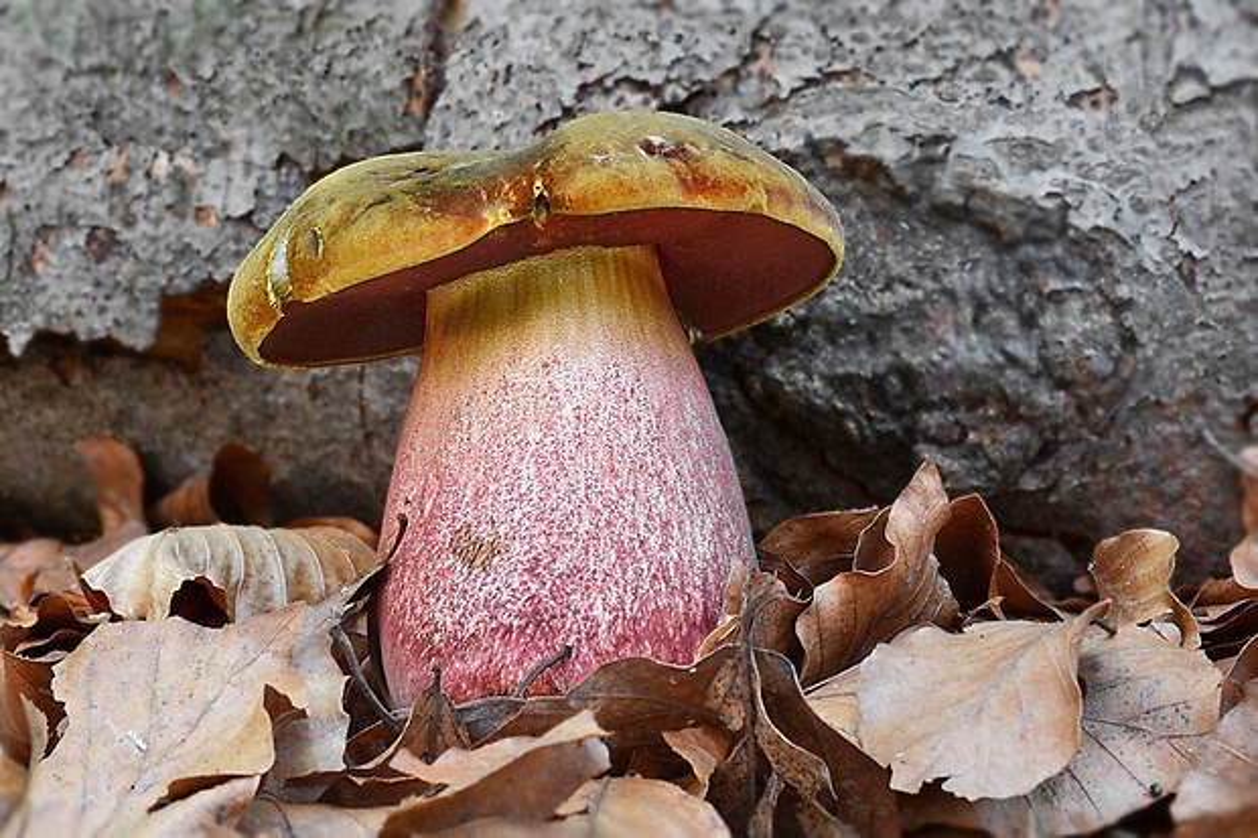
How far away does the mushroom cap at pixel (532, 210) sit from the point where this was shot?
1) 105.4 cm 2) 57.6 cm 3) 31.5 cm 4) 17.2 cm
3)
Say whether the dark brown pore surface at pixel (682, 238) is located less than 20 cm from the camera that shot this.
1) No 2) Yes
1)
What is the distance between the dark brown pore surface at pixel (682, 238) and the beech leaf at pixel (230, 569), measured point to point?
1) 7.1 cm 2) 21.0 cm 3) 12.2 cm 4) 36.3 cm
3)
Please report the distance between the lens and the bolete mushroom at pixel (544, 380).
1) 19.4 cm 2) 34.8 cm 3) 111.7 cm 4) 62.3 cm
2)
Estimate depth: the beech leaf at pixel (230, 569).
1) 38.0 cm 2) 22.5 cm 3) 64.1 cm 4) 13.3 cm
1)
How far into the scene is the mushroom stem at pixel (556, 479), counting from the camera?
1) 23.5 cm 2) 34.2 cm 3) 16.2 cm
2)
